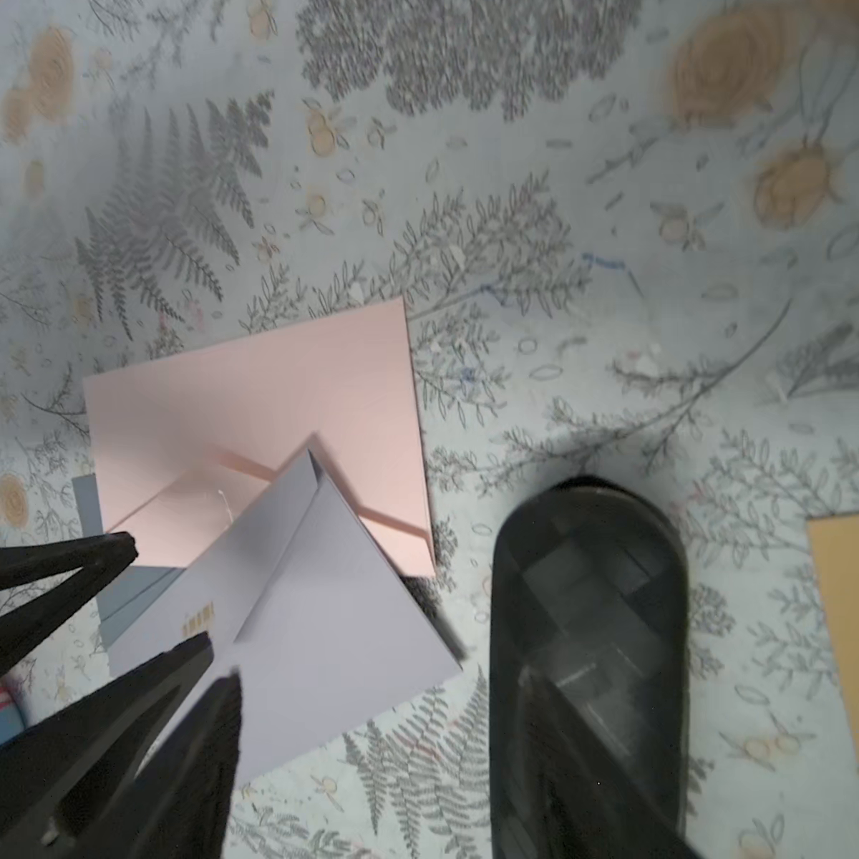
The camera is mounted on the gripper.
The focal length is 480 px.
Prompt: Would you say the pink envelope at x=202, y=419 is left or right of the gripper?
A. left
B. right
Response: A.

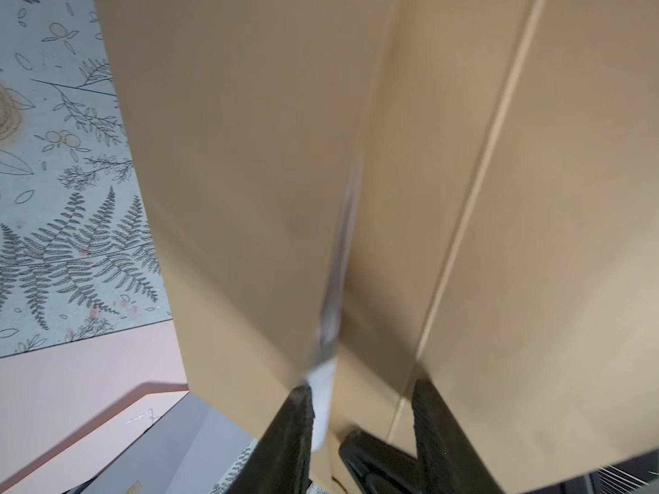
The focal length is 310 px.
Prompt: Would you say the pink envelope at x=41, y=413 is left or right of the gripper?
A. left
B. right
Response: A.

